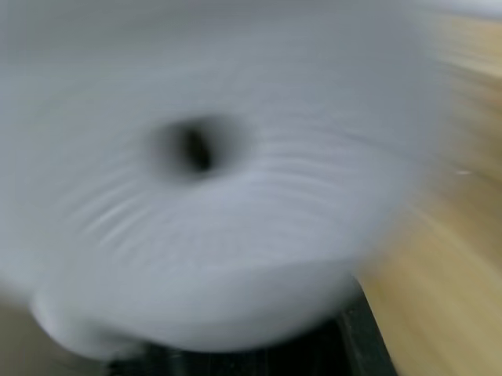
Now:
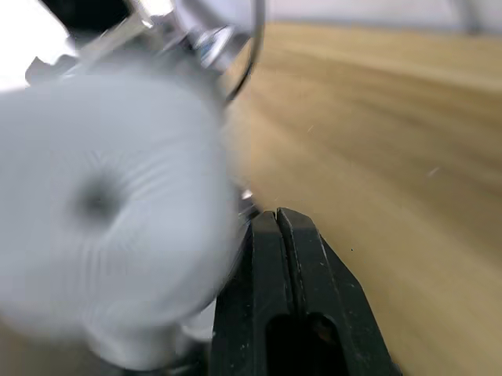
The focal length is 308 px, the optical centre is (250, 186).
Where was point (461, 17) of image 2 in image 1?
out of view
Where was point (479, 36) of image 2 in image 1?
out of view
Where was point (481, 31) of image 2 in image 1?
out of view
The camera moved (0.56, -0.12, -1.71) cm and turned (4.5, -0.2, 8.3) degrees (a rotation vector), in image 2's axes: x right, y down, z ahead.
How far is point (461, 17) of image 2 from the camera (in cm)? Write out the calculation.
Match in image 1: out of view, so can't triangulate
Depth by eye ~ 32.9 cm
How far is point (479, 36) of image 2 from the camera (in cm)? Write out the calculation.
Match in image 1: out of view, so can't triangulate
Depth by eye ~ 33.4 cm
